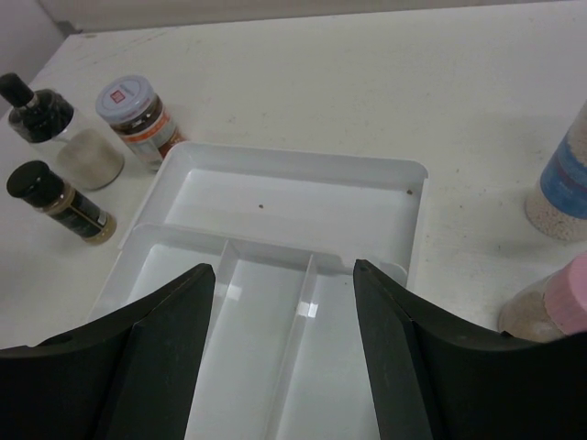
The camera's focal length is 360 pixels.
Which is farther out, point <111, 342> or the small dark black-capped bottle at <55, 197>?

the small dark black-capped bottle at <55, 197>

Point <477, 402> and point <223, 258>: which is further from the camera?

point <223, 258>

So how far away from us is the tray at <385, 174> in this picture? Report lengths in millimetres.

341 mm

What depth would a depth sensor at the camera report for point <348, 40>? Report lengths in millimetres.

486 mm

Can you tell how far point <44, 150> is from the camera? Report lengths in millimetres.

385 mm

the camera and point <47, 119> less than 880 mm apart?

yes

